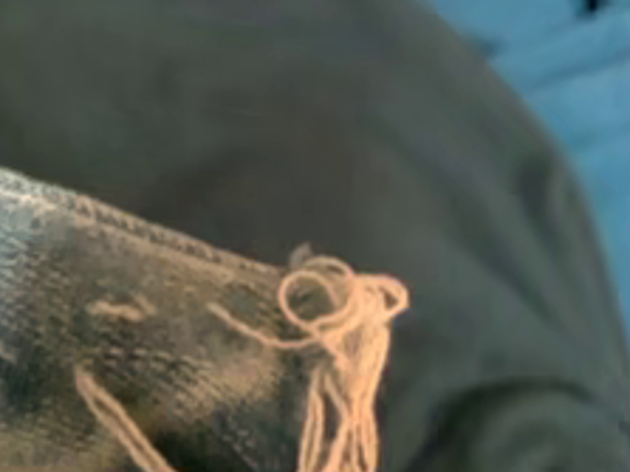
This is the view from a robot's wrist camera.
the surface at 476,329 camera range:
0.23 meters.
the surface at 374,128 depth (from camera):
0.24 meters.
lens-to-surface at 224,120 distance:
0.23 meters.
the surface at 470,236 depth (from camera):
0.23 meters.
